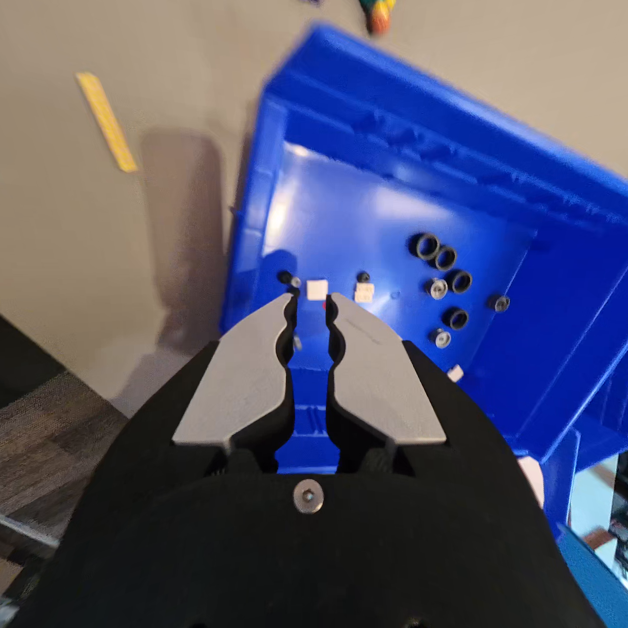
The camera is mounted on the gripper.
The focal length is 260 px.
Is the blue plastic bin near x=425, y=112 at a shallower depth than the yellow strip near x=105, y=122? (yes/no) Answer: Yes
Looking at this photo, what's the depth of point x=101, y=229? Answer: About 0.181 meters
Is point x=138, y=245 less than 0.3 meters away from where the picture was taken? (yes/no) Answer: Yes
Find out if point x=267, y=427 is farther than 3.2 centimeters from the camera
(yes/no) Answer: Yes
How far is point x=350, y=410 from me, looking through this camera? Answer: About 0.070 meters
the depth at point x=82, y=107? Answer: About 0.156 meters
